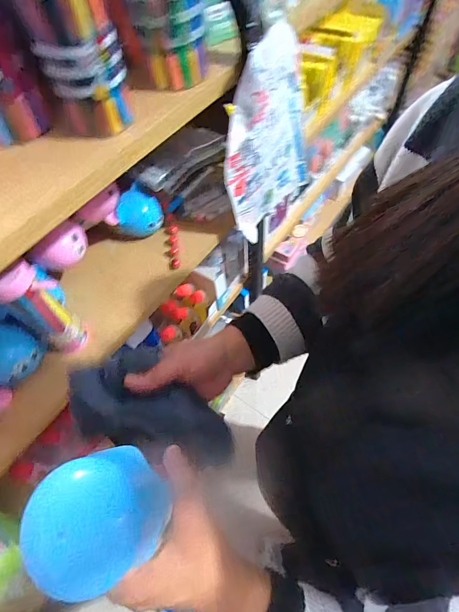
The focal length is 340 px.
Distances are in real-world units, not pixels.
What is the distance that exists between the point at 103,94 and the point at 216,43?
218 millimetres

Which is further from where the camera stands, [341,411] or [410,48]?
[410,48]

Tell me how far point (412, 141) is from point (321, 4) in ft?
1.699

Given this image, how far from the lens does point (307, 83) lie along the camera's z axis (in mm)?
681

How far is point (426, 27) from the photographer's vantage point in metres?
1.031

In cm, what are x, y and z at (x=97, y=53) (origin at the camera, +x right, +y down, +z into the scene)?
(-12.3, -23.5, 31.4)

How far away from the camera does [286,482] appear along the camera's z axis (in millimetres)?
342

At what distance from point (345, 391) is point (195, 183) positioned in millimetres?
456

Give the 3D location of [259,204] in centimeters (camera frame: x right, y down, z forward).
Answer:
(5.4, -18.5, 61.4)

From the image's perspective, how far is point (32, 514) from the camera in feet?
0.612

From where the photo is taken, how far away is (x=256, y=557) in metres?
0.305

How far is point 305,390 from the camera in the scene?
14.51 inches

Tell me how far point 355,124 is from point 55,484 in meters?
1.244

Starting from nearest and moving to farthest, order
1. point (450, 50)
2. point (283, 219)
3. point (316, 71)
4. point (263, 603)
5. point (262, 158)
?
1. point (263, 603)
2. point (262, 158)
3. point (316, 71)
4. point (283, 219)
5. point (450, 50)

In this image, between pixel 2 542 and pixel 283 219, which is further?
pixel 283 219

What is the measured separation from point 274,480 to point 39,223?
0.347m

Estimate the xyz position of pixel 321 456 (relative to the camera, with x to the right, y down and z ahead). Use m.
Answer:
(0.095, 0.156, 0.348)

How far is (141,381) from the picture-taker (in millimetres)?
306

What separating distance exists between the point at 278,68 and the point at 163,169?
225 mm

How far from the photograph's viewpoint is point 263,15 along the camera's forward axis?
467 mm

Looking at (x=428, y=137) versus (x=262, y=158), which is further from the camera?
(x=262, y=158)

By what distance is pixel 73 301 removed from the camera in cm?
54.5

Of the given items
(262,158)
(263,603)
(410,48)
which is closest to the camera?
(263,603)
